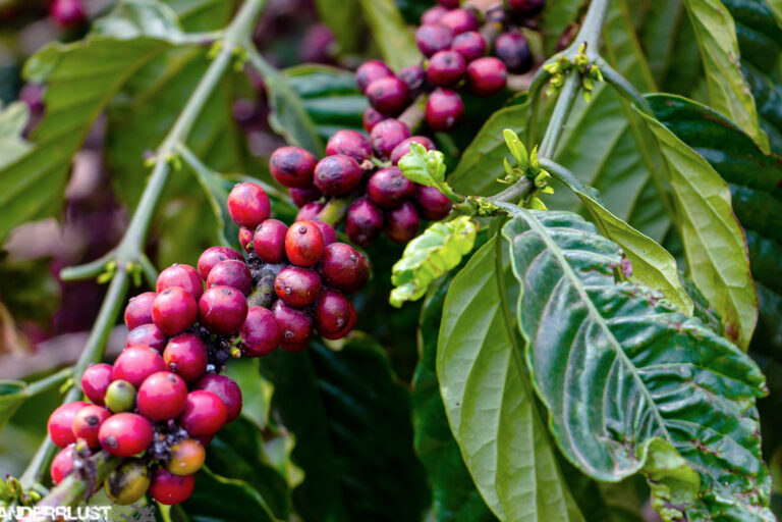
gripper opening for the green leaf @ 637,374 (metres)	0.046
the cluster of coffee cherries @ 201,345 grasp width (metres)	0.035
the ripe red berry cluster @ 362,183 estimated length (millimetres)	55
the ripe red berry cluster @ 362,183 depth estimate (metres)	0.318
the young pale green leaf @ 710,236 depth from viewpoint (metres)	0.319
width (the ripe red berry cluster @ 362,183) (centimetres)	3.5
